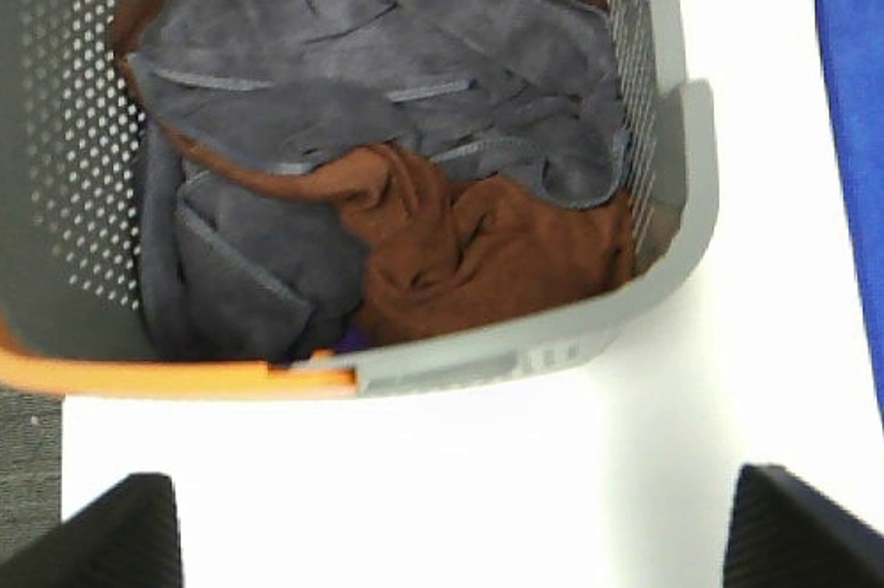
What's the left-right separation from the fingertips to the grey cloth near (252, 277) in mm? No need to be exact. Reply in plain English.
The left/right gap between the gripper fingers and the grey cloth near (252, 277) measures 90 mm to the left.
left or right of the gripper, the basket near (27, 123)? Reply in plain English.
From the hand's current position, the basket near (27, 123) is to the left.
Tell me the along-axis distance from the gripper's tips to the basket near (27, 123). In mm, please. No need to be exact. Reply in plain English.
The approach-axis offset between the TCP and the basket near (27, 123) is 262 mm.
